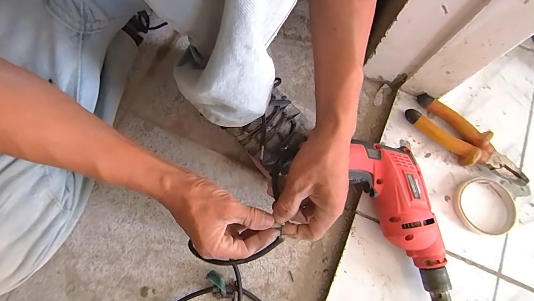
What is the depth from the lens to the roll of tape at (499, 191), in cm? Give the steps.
Edges: (452, 206), (515, 206)
True size parallel to the image plane ≈ 9.5 cm
Apparent size = 515 − 452 = 63 px
Focal length ≈ 280 px
Depth = focal length × true size ÷ apparent size = 280 × 9.5 ÷ 63 = 42.2 cm
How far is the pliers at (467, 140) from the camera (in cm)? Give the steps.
Edges: (406, 109), (528, 182)
True size parallel to the image plane ≈ 22.5 cm
Apparent size = √((528 − 406)² + (182 − 109)²) = 142 px
Depth = focal length × true size ÷ apparent size = 280 × 22.5 ÷ 142 = 44.4 cm
